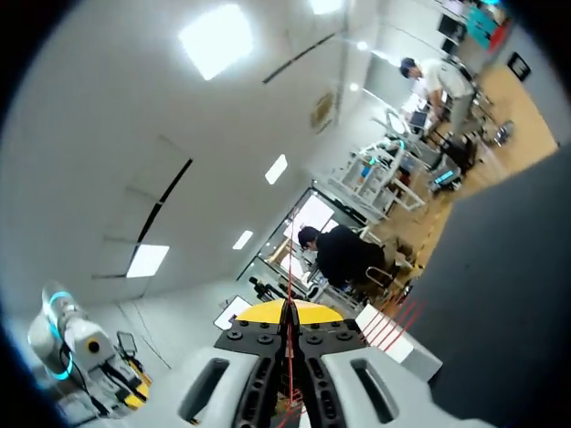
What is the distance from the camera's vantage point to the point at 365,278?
1.483m

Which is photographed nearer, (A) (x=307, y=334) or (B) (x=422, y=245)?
(A) (x=307, y=334)

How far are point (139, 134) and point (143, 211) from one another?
87.0cm

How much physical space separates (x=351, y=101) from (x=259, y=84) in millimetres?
3928

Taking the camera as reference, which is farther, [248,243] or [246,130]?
[248,243]

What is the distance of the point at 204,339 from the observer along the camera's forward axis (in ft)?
8.498

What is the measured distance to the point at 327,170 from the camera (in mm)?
4883

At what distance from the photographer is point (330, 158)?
4.903m

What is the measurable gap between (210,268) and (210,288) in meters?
0.695

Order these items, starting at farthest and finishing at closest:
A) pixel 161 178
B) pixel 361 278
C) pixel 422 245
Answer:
1. pixel 422 245
2. pixel 161 178
3. pixel 361 278

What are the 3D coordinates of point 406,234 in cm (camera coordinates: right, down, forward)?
(185.0, 31.5, 253.3)

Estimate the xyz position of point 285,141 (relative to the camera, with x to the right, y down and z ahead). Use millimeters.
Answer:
(-4, -1367, 3476)

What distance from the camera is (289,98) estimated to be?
258.2 centimetres

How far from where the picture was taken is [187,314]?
9.583ft

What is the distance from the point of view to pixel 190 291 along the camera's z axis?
3.694 meters

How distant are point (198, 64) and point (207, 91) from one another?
0.350 meters

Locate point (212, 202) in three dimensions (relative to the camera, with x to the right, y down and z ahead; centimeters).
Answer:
(-111.0, -18.3, 278.0)

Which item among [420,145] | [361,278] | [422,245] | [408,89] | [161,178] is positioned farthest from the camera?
[408,89]

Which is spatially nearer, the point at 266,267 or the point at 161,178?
the point at 161,178

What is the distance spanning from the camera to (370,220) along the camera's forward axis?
4.689 metres

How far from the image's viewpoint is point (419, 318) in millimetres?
344

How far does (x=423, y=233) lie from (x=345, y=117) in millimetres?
4278

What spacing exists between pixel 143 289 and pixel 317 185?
4.957 meters
